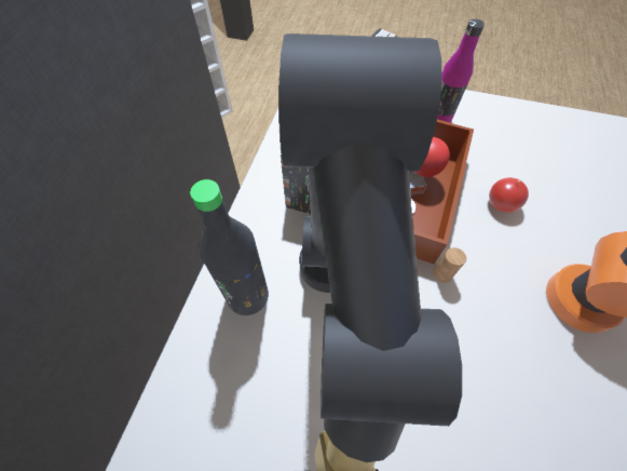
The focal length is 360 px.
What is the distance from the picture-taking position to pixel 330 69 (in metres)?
0.199

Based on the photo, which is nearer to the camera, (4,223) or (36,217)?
(4,223)

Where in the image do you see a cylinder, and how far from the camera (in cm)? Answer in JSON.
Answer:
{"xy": [449, 265], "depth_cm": 60.0}

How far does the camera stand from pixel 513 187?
688 mm

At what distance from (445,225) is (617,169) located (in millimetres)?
477

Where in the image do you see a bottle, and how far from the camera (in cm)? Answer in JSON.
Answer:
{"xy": [459, 71], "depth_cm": 73.3}

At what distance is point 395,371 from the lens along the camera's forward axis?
0.230 meters

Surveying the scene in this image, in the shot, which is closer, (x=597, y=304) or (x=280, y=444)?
(x=280, y=444)

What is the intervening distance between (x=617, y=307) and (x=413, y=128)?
0.546 metres

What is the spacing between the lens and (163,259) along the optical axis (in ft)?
3.626

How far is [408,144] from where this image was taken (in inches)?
8.34

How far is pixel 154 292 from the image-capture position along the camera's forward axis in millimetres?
1099

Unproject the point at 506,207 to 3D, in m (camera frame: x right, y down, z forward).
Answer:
(0.378, -0.054, 0.701)

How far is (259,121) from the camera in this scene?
196.7 cm

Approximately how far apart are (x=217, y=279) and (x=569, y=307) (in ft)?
1.879

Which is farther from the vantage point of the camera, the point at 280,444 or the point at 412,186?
the point at 412,186

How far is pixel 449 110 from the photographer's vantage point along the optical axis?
2.660 ft

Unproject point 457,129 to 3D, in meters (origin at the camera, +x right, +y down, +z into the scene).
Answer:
(0.304, -0.225, 0.760)

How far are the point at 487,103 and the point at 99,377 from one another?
48.32 inches
